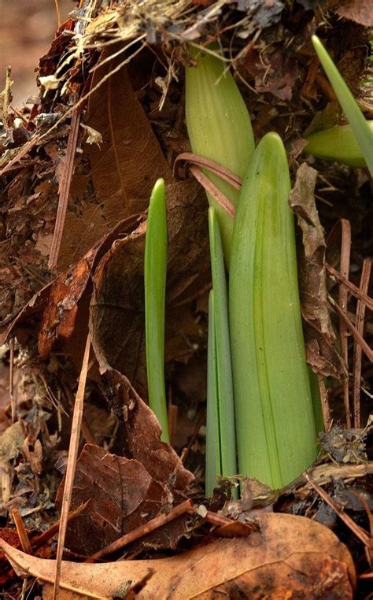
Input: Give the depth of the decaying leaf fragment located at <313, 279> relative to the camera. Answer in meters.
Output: The depth is 0.212 m.
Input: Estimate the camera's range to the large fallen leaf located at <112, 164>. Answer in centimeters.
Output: Roughly 23.1 cm.
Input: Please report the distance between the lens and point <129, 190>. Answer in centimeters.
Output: About 23.4 cm.
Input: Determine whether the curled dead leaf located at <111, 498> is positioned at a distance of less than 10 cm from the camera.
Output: No.
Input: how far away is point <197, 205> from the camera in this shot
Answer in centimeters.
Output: Close to 23.2 cm.
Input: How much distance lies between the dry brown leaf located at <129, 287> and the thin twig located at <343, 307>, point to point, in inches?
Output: Straight line: 2.0 in.
